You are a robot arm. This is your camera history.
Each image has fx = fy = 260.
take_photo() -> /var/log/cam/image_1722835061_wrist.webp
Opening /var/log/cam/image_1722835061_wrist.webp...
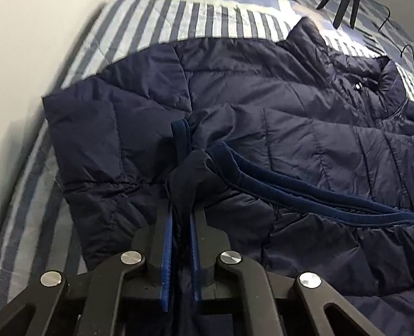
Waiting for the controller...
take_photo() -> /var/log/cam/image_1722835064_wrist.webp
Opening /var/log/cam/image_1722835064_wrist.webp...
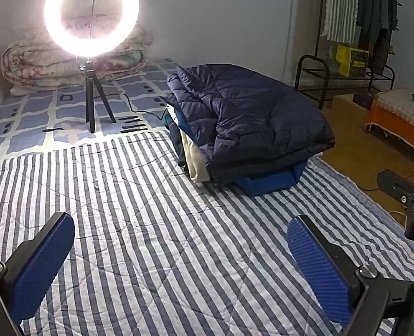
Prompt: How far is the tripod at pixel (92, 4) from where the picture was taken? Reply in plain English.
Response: 549 millimetres.

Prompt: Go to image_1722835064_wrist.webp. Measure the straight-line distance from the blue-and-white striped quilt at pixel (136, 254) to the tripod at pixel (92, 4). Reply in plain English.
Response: ~632 millimetres

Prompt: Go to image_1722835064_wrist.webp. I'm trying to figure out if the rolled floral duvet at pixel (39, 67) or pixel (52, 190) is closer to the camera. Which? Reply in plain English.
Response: Pixel (52, 190) is in front.

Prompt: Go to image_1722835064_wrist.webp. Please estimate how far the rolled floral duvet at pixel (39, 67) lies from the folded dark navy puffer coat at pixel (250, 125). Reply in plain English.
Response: About 1005 millimetres apart.

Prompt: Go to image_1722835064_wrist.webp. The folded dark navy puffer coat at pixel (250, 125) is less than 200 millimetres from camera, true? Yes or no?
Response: No.

